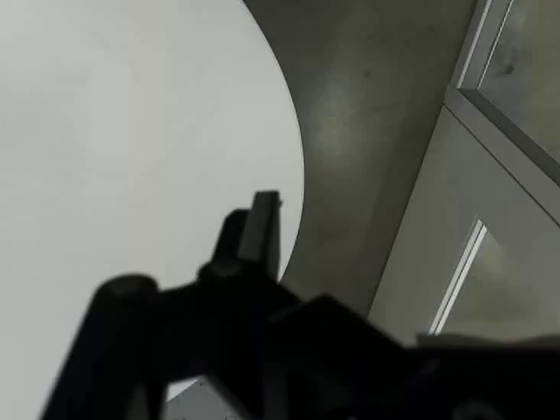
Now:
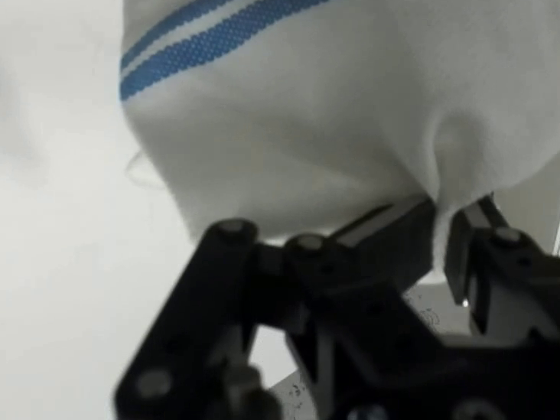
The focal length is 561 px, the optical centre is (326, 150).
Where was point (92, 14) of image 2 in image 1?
out of view
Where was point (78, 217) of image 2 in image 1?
out of view
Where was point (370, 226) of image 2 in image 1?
moved
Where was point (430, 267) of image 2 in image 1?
on the gripper
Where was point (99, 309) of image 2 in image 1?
out of view
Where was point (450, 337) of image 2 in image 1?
on the gripper
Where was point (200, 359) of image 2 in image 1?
on the gripper
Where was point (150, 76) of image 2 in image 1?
out of view
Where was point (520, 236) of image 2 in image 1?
on the gripper
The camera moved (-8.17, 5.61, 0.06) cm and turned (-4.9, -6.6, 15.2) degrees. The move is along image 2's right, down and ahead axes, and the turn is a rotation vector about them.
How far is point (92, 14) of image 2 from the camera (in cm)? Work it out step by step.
Same point in image 1: out of view, so can't triangulate
Estimated depth ≈ 52.6 cm
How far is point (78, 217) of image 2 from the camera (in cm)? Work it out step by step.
Same point in image 1: out of view, so can't triangulate
Estimated depth ≈ 63.6 cm
